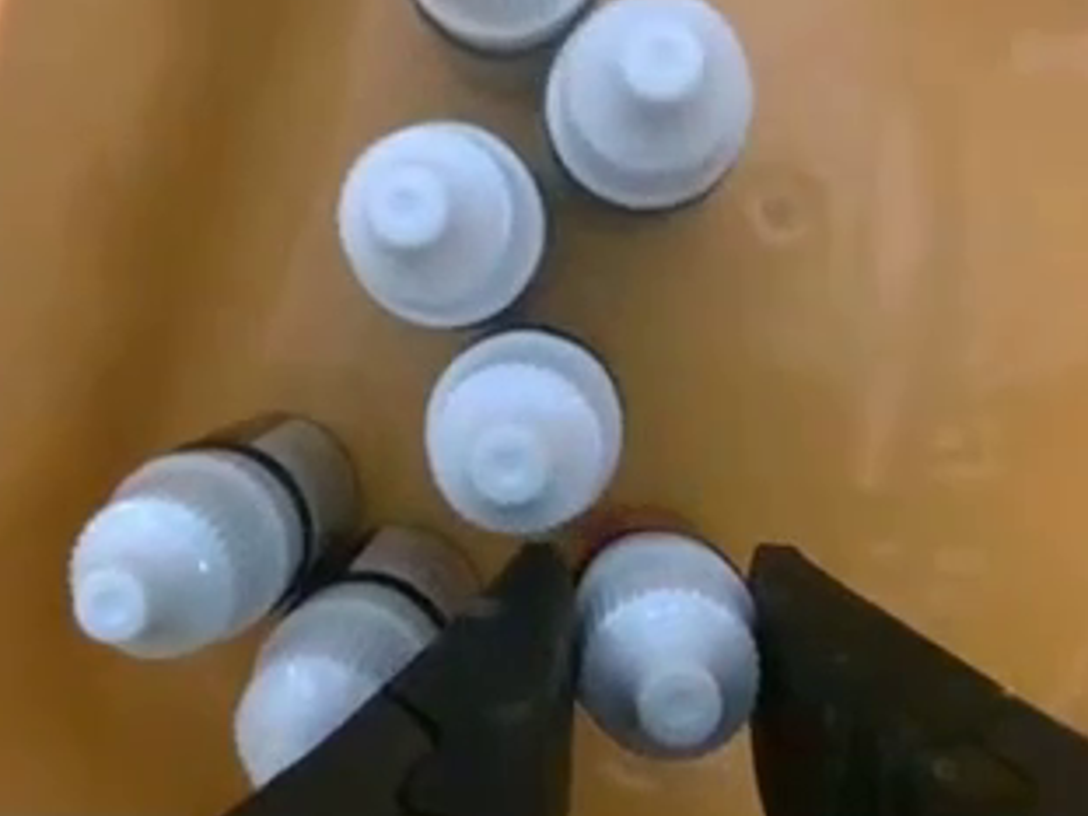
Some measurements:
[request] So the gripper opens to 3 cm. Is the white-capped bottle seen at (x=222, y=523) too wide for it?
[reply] no
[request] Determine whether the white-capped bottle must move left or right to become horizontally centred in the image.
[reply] right
